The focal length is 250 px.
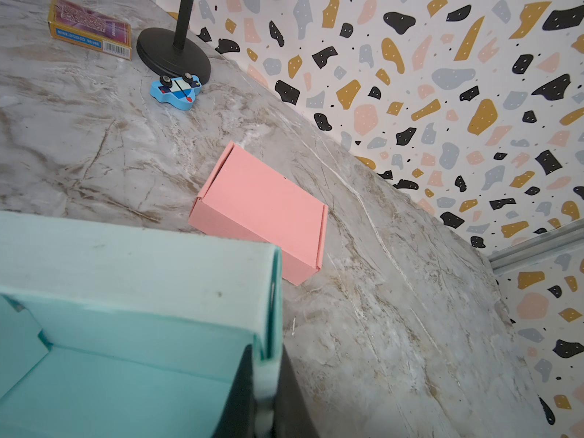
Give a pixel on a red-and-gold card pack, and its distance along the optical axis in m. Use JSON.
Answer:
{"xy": [90, 30], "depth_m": 0.291}

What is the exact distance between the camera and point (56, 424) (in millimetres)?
124

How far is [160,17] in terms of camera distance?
1.384 ft

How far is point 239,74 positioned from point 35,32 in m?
0.300

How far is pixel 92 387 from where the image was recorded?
0.444 feet

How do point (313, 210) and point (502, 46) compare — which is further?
point (502, 46)

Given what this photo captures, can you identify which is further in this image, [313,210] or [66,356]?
[313,210]

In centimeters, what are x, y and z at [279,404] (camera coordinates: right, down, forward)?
(-0.4, 4.7, 6.7)

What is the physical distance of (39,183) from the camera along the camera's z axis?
0.197 m

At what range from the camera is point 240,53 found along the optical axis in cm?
50.3

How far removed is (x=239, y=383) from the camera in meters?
0.072

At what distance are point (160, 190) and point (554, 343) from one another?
778 millimetres

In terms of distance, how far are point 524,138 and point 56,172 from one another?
29.03 inches

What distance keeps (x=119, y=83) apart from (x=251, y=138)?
0.192 meters

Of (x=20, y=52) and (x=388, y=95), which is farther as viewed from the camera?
(x=388, y=95)

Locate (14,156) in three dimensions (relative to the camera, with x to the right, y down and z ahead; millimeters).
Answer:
(-253, -54, 195)

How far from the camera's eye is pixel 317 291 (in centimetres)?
31.7

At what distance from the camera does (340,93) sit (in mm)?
523

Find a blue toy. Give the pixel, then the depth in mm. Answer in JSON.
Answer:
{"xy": [174, 88], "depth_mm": 325}
